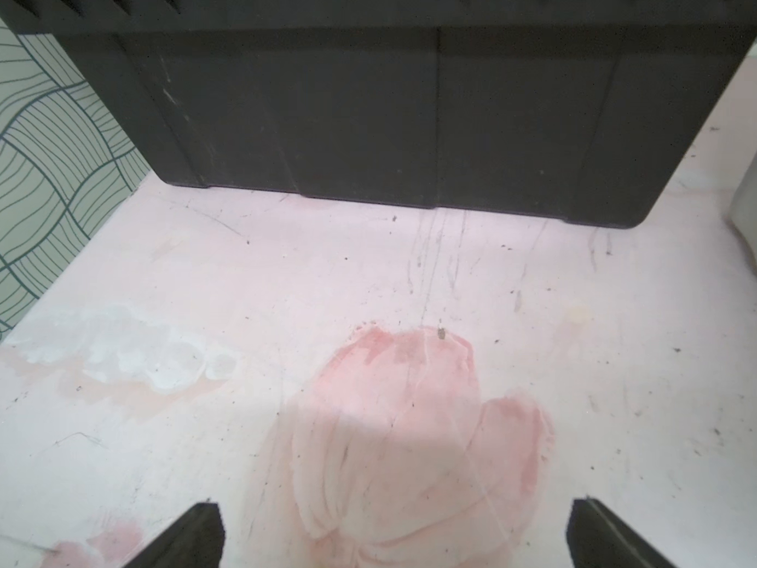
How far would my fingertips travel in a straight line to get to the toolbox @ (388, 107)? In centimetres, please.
~17.0 cm
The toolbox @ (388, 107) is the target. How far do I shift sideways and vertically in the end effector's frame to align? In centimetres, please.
0.4 cm to the left, then 9.1 cm up
